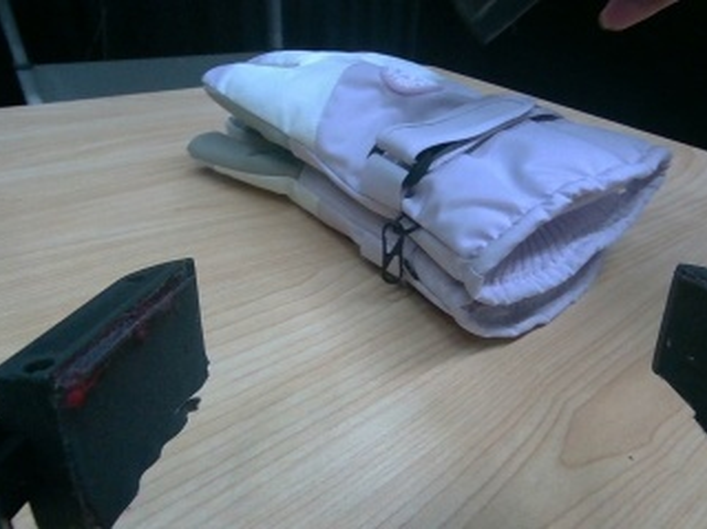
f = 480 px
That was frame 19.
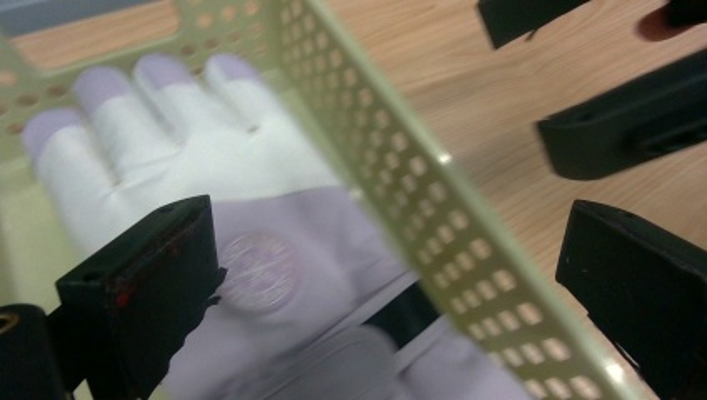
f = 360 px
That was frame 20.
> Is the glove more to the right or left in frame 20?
left
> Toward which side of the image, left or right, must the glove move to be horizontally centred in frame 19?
left
